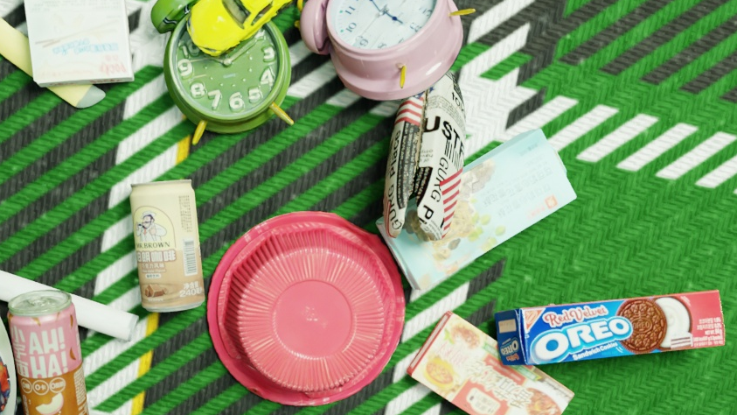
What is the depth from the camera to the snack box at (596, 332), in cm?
76.8
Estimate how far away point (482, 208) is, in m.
0.729
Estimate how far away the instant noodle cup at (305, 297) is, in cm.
75.2
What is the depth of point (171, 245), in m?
0.705
